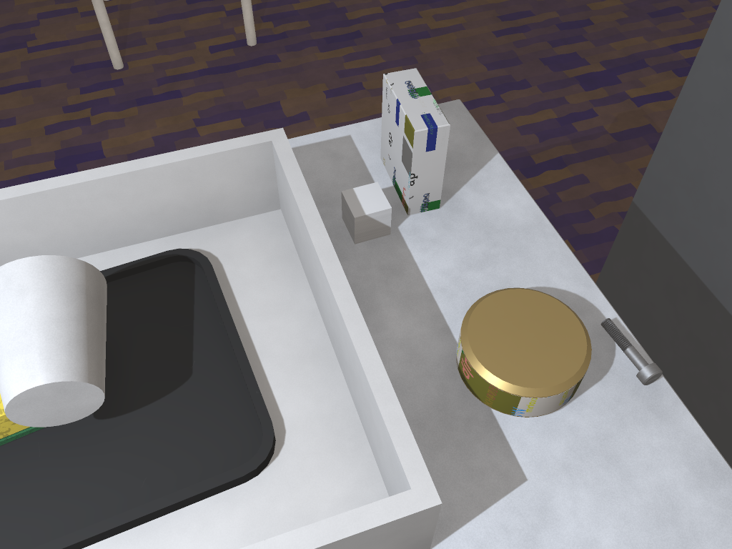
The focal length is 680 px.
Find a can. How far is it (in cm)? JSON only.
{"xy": [522, 352], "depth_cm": 43.2}
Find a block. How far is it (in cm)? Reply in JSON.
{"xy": [366, 212], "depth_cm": 51.4}
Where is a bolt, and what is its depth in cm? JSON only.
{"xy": [643, 367], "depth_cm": 45.0}
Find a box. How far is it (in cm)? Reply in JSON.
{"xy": [413, 140], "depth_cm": 49.2}
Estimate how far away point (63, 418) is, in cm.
38.8
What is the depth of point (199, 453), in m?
0.419
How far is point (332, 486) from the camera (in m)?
0.410
